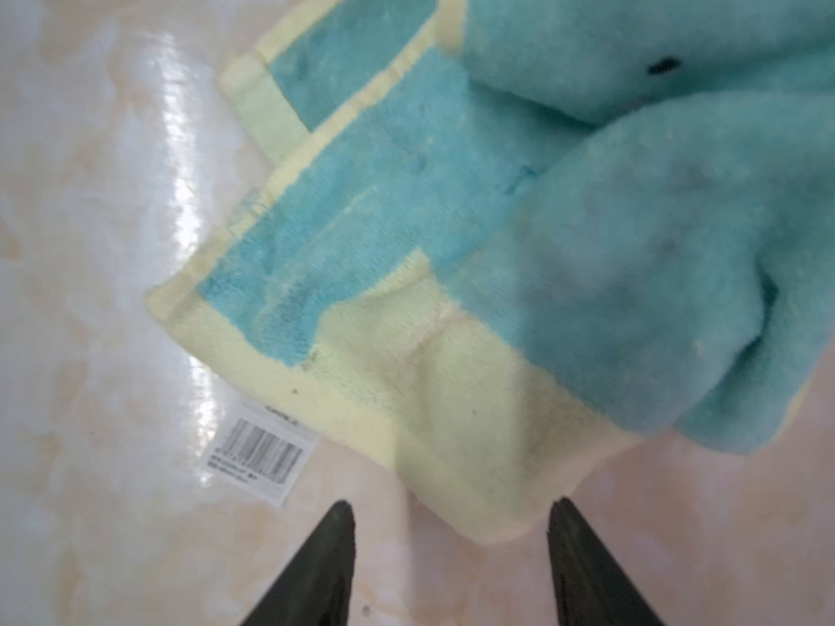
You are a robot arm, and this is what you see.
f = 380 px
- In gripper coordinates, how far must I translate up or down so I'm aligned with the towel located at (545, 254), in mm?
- Up by 51 mm
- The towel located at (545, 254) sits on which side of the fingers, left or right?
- Right
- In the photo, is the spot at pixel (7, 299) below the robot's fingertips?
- No
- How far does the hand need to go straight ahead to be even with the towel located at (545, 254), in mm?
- ~37 mm
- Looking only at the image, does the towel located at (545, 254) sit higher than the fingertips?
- Yes
